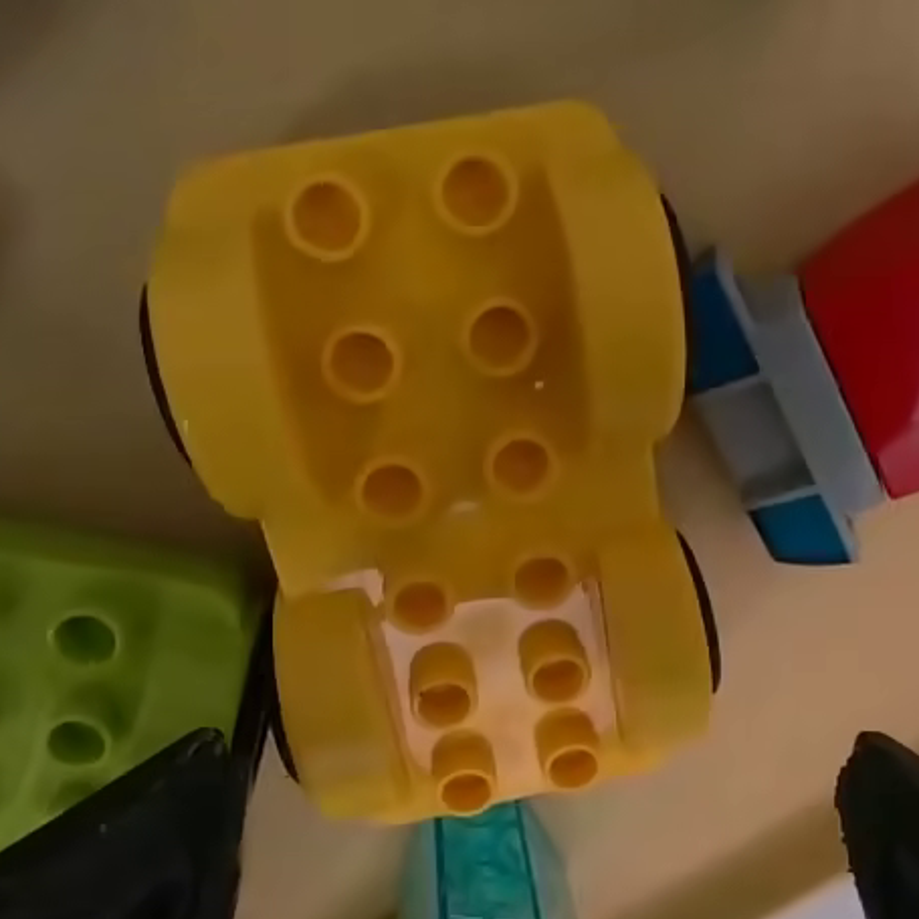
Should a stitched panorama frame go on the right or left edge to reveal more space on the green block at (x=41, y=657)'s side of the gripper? left
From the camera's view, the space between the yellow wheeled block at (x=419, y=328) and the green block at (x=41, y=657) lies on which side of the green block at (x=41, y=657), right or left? right
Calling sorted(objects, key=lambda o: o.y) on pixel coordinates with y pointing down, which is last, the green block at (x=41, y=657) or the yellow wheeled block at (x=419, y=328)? the green block
